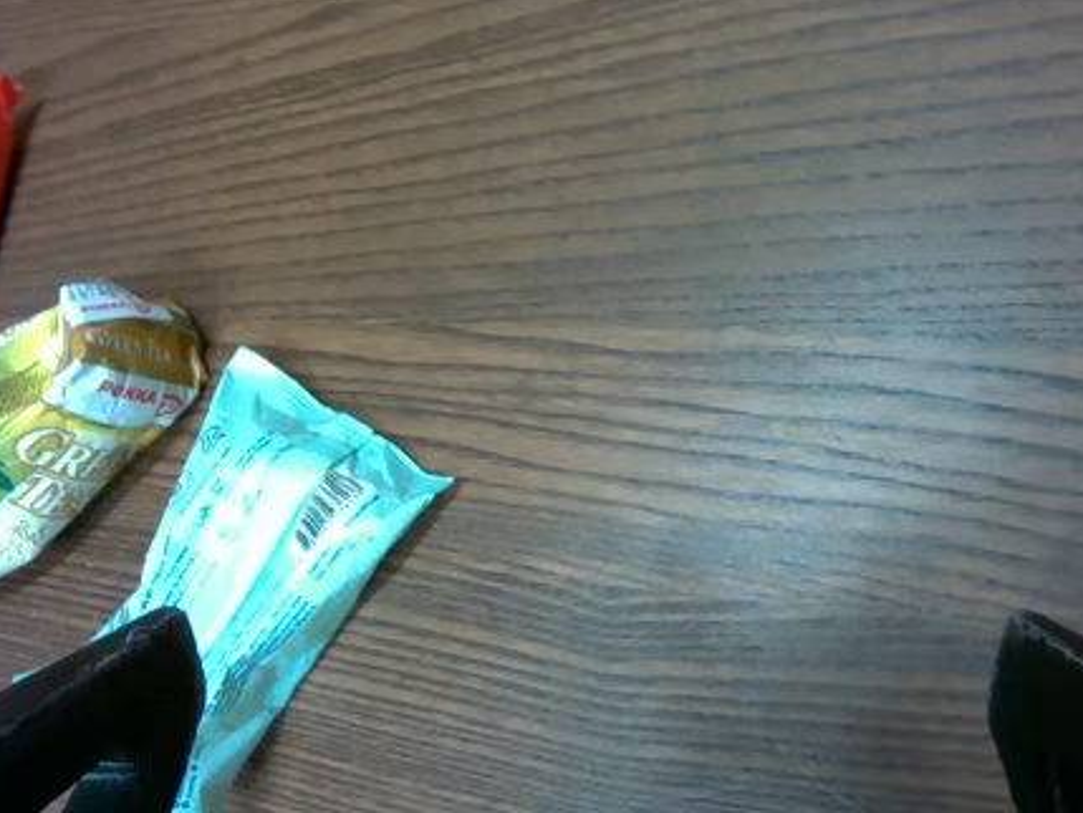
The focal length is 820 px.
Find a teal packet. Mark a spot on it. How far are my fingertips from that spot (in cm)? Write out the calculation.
Where the fingertips would meet: pixel (589, 655), depth ≈ 9.5 cm
Teal packet: pixel (299, 496), depth ≈ 23.5 cm
Forward = object depth − fingertip depth = 23.5 − 9.5 = 14.0 cm
Right of the fingertips ≈ -8.3 cm
Down from the fingertips ≈ 0.6 cm
Total distance = √(forward² + right² + down²) = √(14.0² + (-8.3)² + 0.6²) = 16.3 cm
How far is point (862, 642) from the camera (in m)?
0.203
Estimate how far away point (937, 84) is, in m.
0.227
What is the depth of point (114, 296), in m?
0.257
